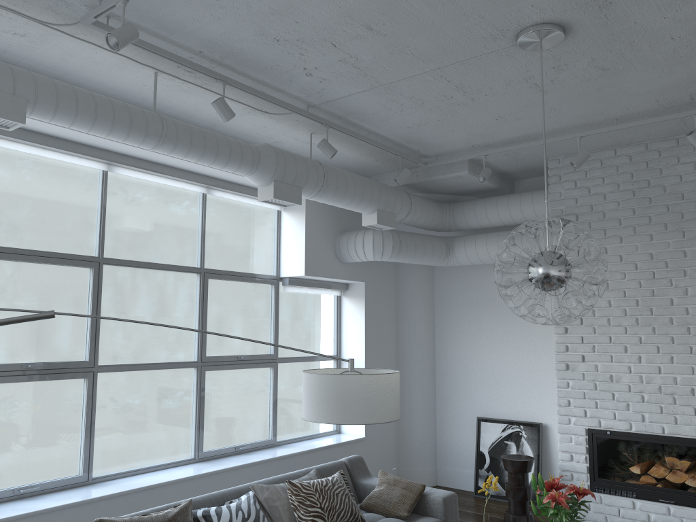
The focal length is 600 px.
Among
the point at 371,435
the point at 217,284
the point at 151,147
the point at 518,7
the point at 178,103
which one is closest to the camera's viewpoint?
the point at 518,7

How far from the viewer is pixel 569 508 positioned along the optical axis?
9.32 feet

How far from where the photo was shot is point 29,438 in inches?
709

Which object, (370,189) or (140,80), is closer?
(140,80)

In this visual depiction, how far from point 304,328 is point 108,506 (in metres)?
24.3

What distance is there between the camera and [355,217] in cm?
624

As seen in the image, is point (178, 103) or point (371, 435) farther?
point (371, 435)

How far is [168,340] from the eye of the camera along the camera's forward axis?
22637 millimetres

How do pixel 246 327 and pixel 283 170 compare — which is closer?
pixel 283 170

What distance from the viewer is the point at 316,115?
4432 mm

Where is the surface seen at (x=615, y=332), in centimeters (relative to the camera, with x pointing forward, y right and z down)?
(501, 222, 59)

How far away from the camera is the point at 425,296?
22.0 ft

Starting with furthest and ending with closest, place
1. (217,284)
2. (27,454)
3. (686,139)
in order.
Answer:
(217,284)
(27,454)
(686,139)

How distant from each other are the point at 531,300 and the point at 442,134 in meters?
2.04

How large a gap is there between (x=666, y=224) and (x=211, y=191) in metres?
3.75

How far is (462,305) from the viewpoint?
258 inches

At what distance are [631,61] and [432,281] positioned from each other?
11.8 ft

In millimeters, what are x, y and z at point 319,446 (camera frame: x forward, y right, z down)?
(5577, -267, 1714)

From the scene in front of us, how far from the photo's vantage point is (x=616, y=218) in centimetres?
510

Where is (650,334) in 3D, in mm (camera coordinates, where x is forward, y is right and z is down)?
(4847, 2429, 588)

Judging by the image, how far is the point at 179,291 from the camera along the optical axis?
23.5 meters

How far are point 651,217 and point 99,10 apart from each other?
4291mm

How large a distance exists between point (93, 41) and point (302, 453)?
3677mm
